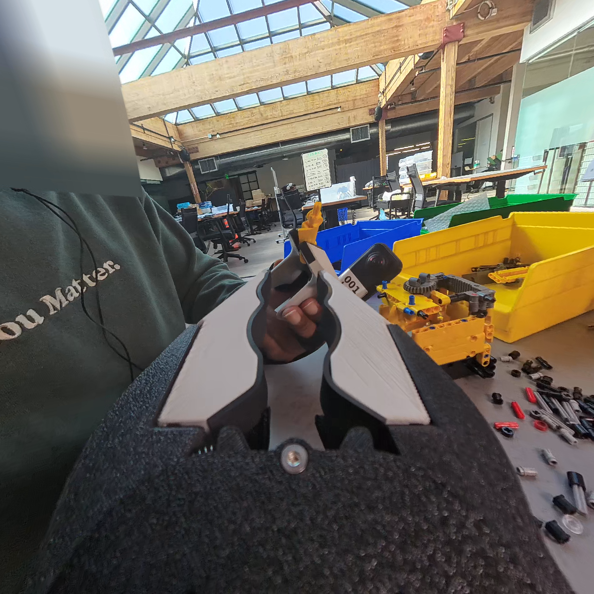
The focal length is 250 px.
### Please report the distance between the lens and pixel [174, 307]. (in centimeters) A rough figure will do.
I'd say 33 centimeters.

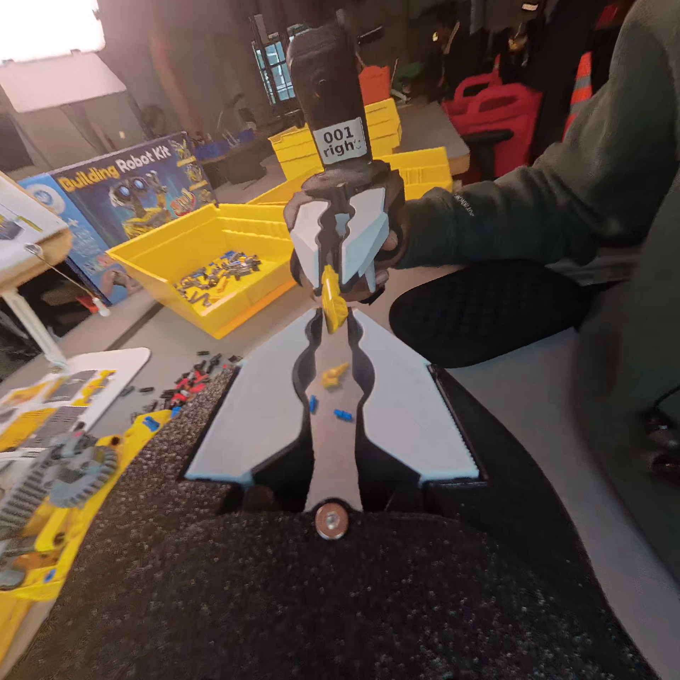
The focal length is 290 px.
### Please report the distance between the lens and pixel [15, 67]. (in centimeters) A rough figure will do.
I'd say 47 centimeters.

